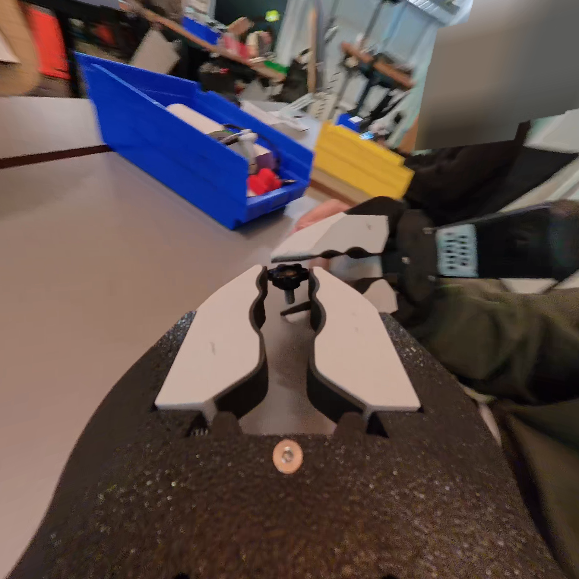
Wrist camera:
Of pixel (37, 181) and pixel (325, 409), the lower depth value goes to pixel (325, 409).
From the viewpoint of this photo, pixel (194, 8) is 3.005 m away.
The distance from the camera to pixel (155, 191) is 0.345 m.
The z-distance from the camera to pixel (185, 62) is 2.534 m.
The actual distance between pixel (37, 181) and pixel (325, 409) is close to 0.387 m.
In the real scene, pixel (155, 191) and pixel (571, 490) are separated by 0.547 m, point to point.
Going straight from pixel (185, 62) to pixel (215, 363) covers 3.594 m.
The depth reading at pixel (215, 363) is 0.073 m.
